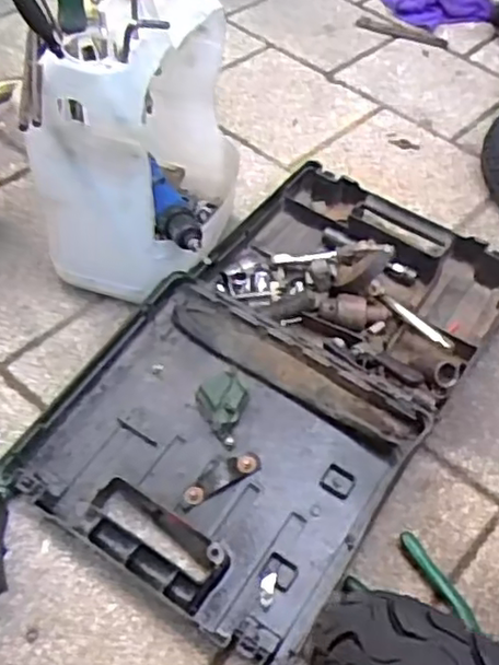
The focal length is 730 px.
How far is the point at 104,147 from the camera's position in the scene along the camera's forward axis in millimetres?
692

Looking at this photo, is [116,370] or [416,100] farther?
[416,100]

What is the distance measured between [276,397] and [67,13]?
414 millimetres

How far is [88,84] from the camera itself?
63.3 cm

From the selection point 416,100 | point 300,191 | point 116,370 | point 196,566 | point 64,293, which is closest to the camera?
point 196,566

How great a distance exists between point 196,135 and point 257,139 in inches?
8.17

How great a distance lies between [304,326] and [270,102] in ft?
1.528

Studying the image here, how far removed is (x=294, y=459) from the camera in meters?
0.731

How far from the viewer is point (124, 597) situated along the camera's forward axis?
0.665 m

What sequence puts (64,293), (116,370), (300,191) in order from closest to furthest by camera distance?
(116,370) < (64,293) < (300,191)

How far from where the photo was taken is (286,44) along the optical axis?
125.9 cm

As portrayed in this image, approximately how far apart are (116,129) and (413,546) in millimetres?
480

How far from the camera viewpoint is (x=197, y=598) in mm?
633

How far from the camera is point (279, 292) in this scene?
854 mm

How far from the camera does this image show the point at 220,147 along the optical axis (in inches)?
35.41

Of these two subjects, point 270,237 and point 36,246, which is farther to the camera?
point 270,237

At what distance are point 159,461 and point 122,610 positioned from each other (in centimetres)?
14.2

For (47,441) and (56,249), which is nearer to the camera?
(47,441)

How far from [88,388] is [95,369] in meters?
0.022

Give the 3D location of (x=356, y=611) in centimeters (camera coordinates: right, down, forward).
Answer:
(6.2, 16.1, 43.0)

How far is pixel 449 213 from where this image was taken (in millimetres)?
1019

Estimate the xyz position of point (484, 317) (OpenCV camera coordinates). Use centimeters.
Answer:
(29.3, -1.9, 90.6)

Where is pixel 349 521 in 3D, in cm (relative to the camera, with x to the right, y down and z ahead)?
(9.5, 17.9, 70.2)
